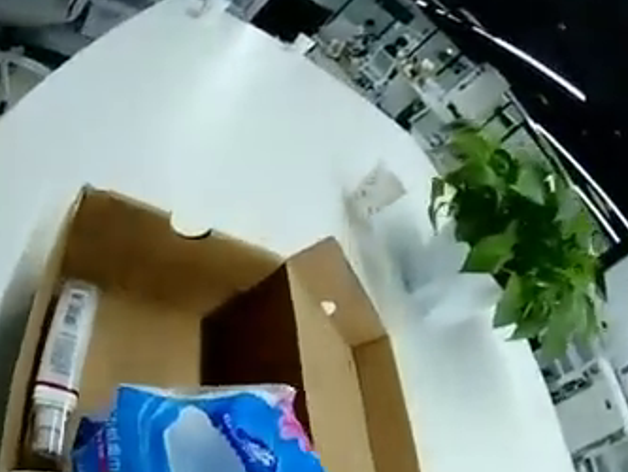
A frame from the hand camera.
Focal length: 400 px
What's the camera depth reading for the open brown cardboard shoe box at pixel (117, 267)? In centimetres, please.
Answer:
25.8 cm.
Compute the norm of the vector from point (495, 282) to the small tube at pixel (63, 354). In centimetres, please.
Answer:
53.5 cm.
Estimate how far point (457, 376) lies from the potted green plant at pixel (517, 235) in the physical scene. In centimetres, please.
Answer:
23.4 cm.
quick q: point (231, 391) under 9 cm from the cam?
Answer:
No.
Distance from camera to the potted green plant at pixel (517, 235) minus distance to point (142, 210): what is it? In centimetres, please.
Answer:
24.1 cm.
